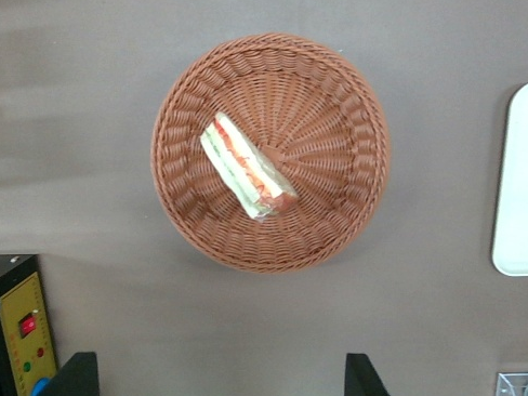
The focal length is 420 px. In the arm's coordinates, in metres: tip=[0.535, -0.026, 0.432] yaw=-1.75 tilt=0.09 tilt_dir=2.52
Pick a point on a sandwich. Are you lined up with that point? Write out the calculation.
Sandwich: at (246, 166)
Where the gripper would land: (254, 201)
Error right in the picture ≈ -0.010 m
Error up in the picture ≈ 0.038 m
Picture right, in the arm's axes = (cos(yaw), sin(yaw)) = (cos(-1.75), sin(-1.75)) = (-0.178, -0.984)
Picture up, in the arm's axes = (-sin(yaw), cos(yaw)) = (0.984, -0.178)
Move = error right * picture right + error up * picture up = -0.010 * (-0.178, -0.984) + 0.038 * (0.984, -0.178) = (0.039, 0.003) m
Goal = tip + move = (0.535, -0.026) + (0.039, 0.003) = (0.574, -0.023) m
Length of the move = sqrt(0.039^2 + 0.003^2) = 0.039 m
Lined up (within 0.02 m)? 0.039 >= 0.02, so no
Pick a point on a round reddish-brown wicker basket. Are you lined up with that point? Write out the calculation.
Round reddish-brown wicker basket: at (329, 101)
Where the gripper would land: (254, 201)
Error right in the picture ≈ 0.092 m
Error up in the picture ≈ 0.112 m
Picture right, in the arm's axes = (cos(yaw), sin(yaw)) = (cos(-1.75), sin(-1.75)) = (-0.178, -0.984)
Picture up, in the arm's axes = (-sin(yaw), cos(yaw)) = (0.984, -0.178)
Move = error right * picture right + error up * picture up = 0.092 * (-0.178, -0.984) + 0.112 * (0.984, -0.178) = (0.094, -0.110) m
Goal = tip + move = (0.535, -0.026) + (0.094, -0.110) = (0.629, -0.136) m
Length of the move = sqrt(0.094^2 + (-0.110)^2) = 0.145 m
Lined up (within 0.02 m)? 0.145 >= 0.02, so no
